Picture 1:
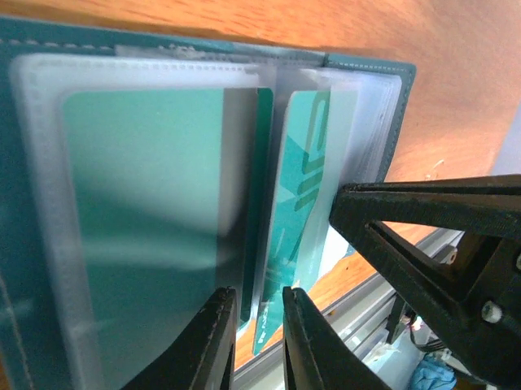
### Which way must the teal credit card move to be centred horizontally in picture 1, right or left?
Right

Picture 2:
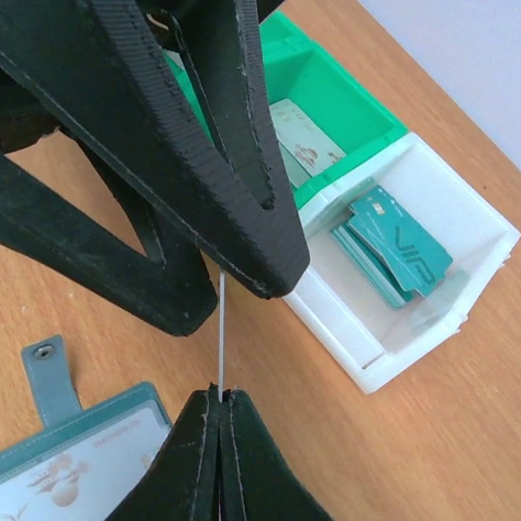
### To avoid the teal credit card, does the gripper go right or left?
Left

